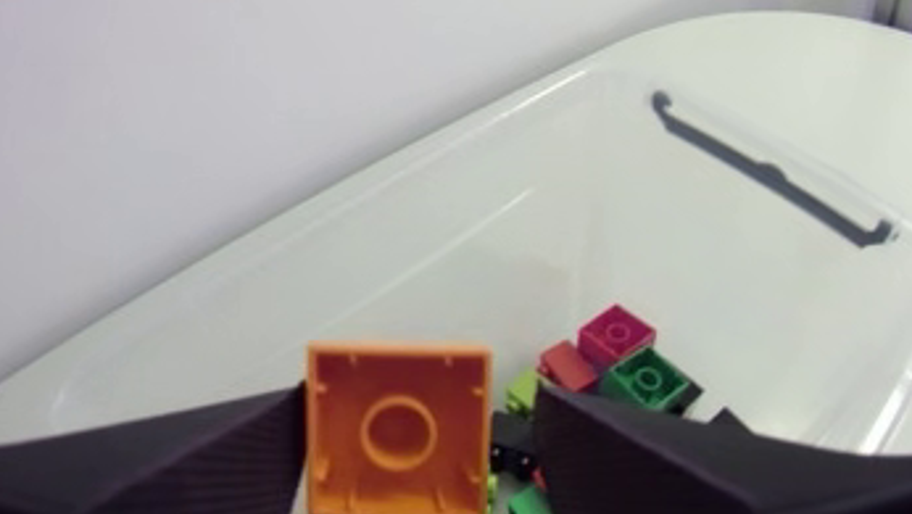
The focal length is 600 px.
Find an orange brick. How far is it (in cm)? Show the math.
Pixel: (396, 404)
Edge pixels: (306, 430), (488, 434)
Apparent size = √((488 − 306)² + (434 − 430)²) = 182 px
Real size ≈ 3.1 cm
Distance from the camera = focal length × real size ÷ apparent size = 600 × 3.1 ÷ 182 = 10.2 cm
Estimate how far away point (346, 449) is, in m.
0.098
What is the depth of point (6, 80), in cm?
31.3
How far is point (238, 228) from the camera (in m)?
0.489
